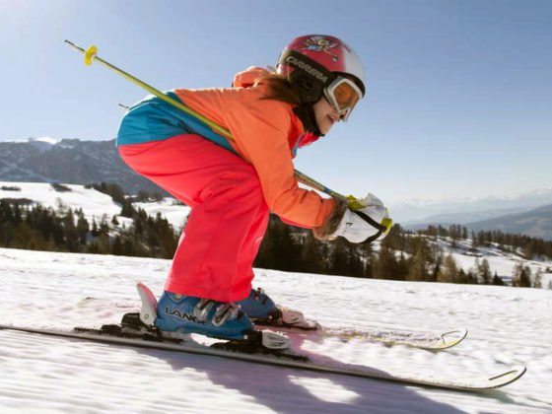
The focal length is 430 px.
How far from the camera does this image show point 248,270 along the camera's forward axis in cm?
319

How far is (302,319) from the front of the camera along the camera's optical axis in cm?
342

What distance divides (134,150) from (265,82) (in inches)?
38.3

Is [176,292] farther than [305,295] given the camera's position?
No

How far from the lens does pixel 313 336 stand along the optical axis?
10.8 feet

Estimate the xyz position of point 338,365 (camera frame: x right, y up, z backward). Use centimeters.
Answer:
(35, -89, -243)

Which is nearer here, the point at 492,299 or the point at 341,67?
the point at 341,67

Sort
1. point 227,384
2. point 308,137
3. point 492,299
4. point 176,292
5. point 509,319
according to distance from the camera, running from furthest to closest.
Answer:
point 492,299
point 509,319
point 308,137
point 176,292
point 227,384

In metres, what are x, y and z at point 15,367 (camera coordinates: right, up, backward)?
(-1.15, -0.71, -1.98)

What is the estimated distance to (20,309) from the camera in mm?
3594

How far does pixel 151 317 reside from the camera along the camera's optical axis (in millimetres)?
2607

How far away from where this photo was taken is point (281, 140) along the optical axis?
101 inches

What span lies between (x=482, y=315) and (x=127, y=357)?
178 inches

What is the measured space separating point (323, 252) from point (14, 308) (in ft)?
173

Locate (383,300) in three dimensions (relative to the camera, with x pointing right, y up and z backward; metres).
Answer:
(1.60, -1.38, -6.33)

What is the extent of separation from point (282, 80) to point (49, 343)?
207 centimetres

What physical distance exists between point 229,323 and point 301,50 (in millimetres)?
1817

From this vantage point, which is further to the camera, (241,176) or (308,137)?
(308,137)

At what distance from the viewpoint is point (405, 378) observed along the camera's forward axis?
2.28m

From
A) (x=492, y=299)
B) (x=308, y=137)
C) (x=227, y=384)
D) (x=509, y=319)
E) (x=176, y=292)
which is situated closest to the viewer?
(x=227, y=384)

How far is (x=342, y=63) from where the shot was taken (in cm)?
285

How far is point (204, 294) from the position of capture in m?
2.49

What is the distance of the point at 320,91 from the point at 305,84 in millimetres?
113
